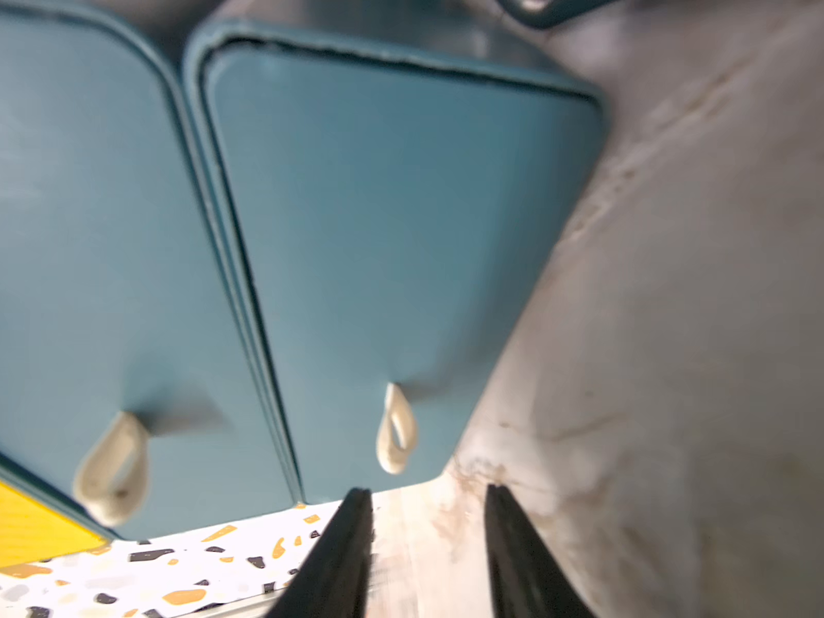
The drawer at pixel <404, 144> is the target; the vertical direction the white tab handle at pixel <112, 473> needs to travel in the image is up.
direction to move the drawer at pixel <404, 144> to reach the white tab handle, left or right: left
